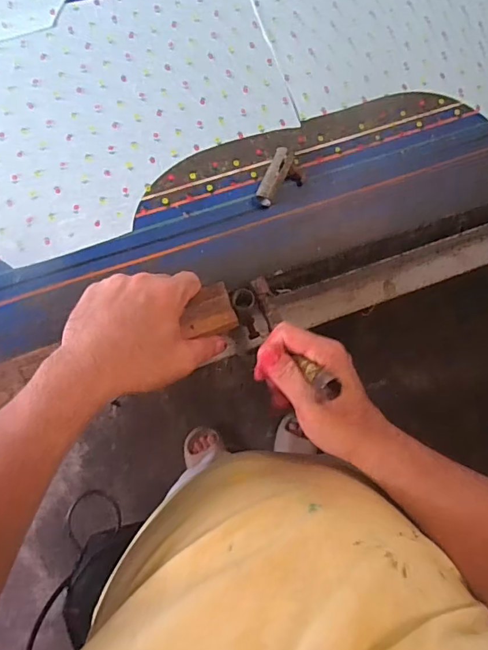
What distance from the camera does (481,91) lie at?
53.2 centimetres

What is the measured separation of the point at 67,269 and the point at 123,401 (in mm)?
961

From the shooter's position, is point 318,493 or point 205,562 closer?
point 205,562

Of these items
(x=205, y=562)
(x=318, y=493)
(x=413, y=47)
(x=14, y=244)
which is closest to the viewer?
(x=205, y=562)

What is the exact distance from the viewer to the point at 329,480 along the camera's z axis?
38.2 centimetres

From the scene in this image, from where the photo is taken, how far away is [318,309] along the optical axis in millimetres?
497

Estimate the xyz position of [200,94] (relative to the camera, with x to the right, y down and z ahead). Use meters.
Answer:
(-0.049, -0.260, 0.506)

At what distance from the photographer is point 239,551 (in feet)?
1.026

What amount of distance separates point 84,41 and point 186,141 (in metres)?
0.163

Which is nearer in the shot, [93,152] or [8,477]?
[8,477]

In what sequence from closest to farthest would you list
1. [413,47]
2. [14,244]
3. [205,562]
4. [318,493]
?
1. [205,562]
2. [318,493]
3. [14,244]
4. [413,47]

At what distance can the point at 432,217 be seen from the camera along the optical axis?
0.528 metres

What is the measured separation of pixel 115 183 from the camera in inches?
19.06

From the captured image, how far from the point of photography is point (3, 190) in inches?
18.68

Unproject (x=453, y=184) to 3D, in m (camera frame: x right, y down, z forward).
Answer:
(0.242, -0.163, 0.519)

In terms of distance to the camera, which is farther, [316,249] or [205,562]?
[316,249]

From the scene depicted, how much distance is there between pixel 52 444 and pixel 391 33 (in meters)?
0.577

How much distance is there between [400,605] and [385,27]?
595 mm

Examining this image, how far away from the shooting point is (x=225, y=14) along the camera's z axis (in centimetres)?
52.2

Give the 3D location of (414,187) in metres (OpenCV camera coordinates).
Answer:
(0.195, -0.158, 0.514)

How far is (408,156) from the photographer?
51.4 cm

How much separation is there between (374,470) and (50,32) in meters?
0.569

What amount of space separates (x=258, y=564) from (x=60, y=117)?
48.2 cm
